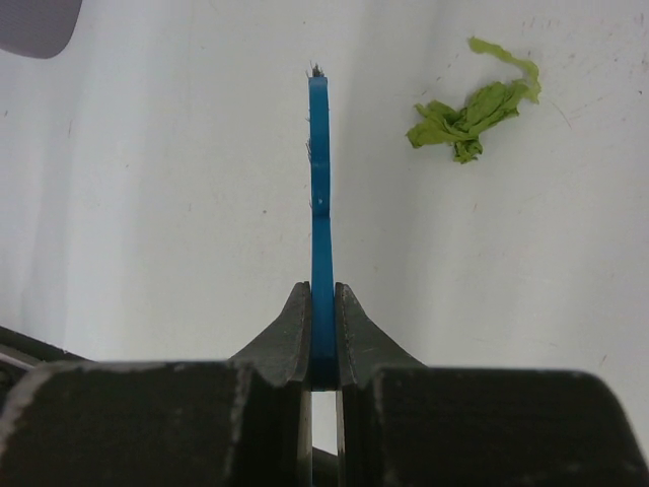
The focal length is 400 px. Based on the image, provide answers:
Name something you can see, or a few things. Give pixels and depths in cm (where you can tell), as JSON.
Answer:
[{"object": "paper scraps", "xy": [472, 112], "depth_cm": 36.1}, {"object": "table", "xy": [152, 203], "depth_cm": 51.1}, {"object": "blue brush", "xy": [320, 194]}]

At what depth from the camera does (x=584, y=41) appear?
1.156ft

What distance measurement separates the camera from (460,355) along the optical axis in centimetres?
38.9

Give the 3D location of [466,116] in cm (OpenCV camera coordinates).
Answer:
(12.7, -12.0, 36.4)

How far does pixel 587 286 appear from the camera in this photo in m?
0.353

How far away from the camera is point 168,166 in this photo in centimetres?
50.2

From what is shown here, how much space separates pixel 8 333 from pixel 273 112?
0.541 meters

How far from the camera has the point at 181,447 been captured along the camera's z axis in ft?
0.101

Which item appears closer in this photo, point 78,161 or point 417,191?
point 417,191

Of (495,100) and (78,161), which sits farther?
(78,161)

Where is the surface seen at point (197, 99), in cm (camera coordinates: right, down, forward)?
(-16.3, -18.1, 48.8)

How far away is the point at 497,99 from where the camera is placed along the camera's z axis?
1.159ft

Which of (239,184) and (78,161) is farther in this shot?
(78,161)

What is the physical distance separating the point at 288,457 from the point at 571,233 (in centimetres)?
37.6

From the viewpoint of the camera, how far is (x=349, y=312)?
4.28 inches

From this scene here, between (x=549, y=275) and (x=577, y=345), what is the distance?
0.067 meters

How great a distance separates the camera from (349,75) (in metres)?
0.424

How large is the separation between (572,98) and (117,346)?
1.973ft
